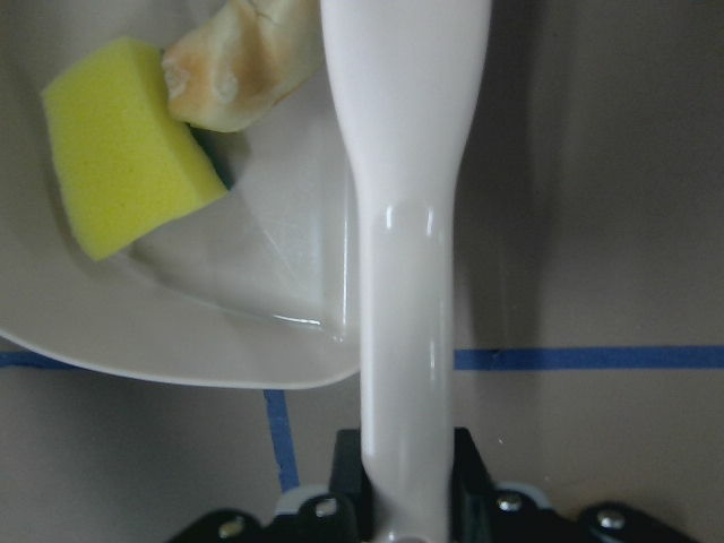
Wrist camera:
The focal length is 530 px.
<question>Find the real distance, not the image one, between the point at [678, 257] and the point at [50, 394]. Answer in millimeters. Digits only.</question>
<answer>291</answer>
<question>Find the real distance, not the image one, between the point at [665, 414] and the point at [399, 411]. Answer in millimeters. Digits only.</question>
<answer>147</answer>
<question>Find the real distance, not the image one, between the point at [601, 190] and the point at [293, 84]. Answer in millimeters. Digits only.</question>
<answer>112</answer>
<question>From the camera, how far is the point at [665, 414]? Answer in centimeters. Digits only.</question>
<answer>21.1</answer>
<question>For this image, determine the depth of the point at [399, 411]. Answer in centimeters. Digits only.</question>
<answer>12.2</answer>
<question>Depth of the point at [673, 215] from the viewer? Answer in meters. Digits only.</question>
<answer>0.184</answer>
